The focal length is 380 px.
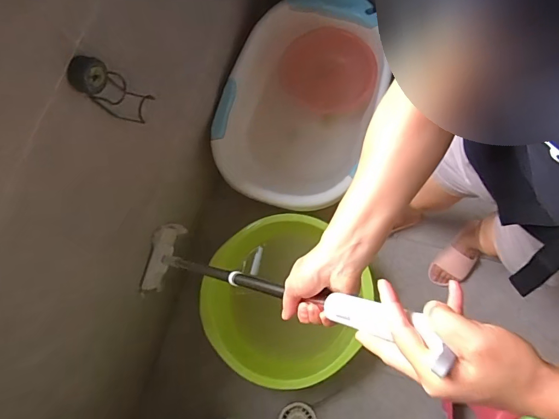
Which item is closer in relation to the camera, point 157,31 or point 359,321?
point 359,321

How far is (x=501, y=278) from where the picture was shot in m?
1.194

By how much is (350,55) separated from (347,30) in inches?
3.47

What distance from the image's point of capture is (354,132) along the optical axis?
1214 mm

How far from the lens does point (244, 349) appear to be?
3.338ft

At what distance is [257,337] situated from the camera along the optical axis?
1026 mm

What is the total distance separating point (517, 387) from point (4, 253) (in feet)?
2.187

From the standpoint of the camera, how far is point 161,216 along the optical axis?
1063 millimetres

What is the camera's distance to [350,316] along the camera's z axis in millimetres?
369

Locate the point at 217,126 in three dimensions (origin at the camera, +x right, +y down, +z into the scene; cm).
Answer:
(-18.9, -26.6, 119.5)

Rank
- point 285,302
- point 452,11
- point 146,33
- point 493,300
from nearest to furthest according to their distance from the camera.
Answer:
point 452,11 → point 285,302 → point 146,33 → point 493,300

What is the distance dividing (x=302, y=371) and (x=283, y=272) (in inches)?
10.41

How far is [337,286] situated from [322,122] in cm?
96.4

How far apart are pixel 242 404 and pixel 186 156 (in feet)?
2.412

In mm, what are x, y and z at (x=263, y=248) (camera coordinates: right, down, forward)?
(-41, 109, 1141)

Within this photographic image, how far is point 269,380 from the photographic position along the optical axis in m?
1.013

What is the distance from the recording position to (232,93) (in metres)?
1.215

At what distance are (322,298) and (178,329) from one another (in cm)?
97.6

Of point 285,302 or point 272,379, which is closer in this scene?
point 285,302

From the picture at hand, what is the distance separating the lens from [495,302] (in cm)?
118.7

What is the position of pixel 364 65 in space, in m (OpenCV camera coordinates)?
(0.304, -0.510, 1.277)

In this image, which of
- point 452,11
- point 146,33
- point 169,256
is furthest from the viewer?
point 169,256

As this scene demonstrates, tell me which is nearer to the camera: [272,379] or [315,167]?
[272,379]
